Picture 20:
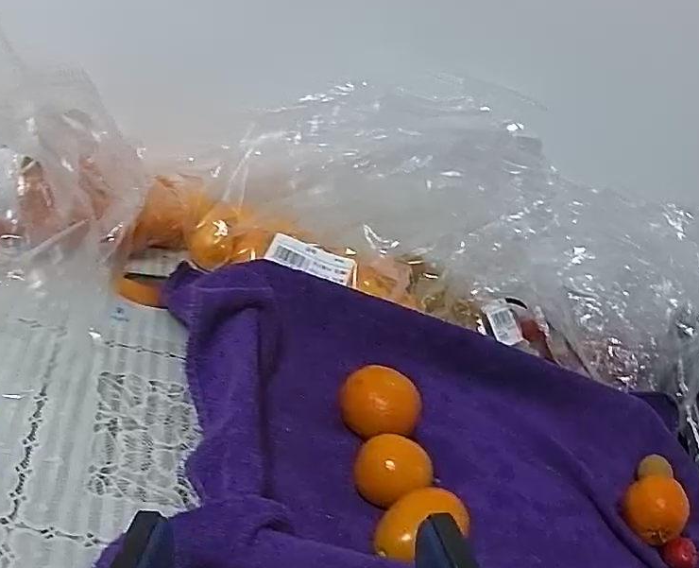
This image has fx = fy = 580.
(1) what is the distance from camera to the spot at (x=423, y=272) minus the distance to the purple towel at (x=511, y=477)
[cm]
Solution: About 13.8 cm further away.
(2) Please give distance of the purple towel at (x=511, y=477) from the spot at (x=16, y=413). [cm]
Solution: About 25.3 cm.
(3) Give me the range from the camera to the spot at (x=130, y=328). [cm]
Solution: Roughly 28.6 cm.
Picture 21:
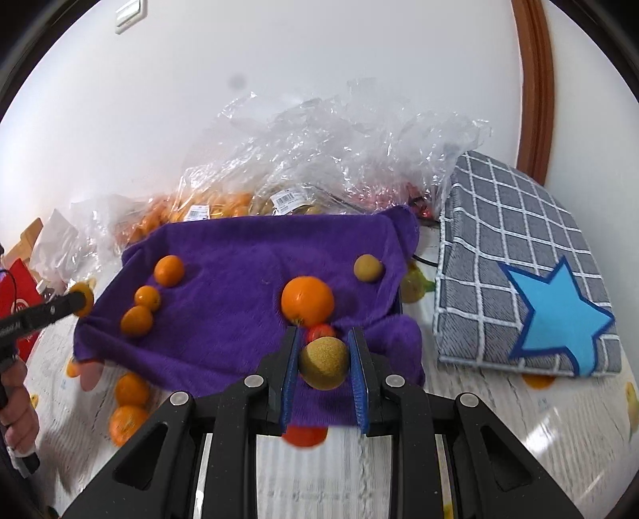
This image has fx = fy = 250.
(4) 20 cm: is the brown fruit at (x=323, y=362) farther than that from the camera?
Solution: no
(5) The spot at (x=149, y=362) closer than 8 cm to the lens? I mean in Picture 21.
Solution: no
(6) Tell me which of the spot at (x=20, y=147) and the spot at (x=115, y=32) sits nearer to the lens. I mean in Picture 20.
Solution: The spot at (x=20, y=147) is closer.
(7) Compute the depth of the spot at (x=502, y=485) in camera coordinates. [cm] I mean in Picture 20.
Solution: Roughly 29.2 cm from the viewpoint.
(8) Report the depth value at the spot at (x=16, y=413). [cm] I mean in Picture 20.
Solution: It's 19.9 cm away.
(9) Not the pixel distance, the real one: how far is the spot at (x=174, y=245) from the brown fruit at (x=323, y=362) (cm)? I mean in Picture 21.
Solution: It comes to 31.6 cm.
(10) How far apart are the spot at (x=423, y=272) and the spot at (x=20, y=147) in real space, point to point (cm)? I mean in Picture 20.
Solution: Around 29.3 cm.
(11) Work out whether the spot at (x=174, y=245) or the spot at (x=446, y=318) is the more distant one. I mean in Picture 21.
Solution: It would be the spot at (x=174, y=245).
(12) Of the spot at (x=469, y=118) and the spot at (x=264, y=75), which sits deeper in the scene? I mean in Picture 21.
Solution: The spot at (x=264, y=75) is further away.
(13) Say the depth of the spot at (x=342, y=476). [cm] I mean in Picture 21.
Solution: Roughly 11.5 cm.
